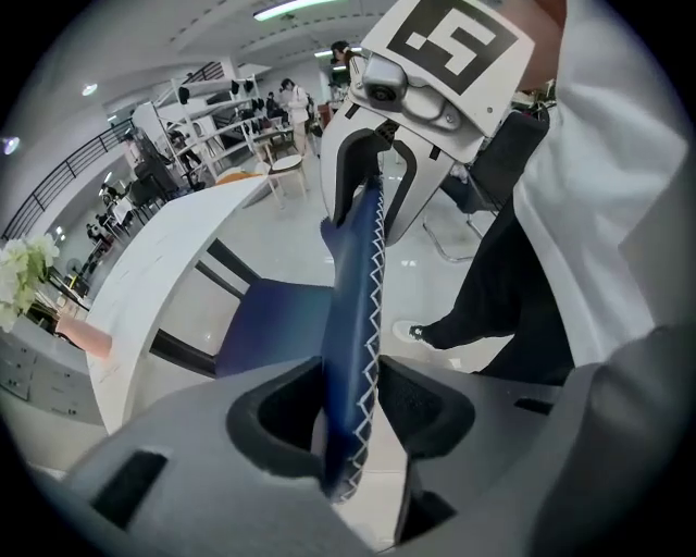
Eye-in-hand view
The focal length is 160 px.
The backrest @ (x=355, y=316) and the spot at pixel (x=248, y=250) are 1607 mm apart.
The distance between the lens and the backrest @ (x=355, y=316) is 84 mm.
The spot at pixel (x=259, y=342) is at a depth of 472 mm.
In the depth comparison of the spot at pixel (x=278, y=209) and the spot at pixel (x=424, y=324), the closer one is the spot at pixel (x=424, y=324).
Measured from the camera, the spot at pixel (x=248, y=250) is 1385 mm away.
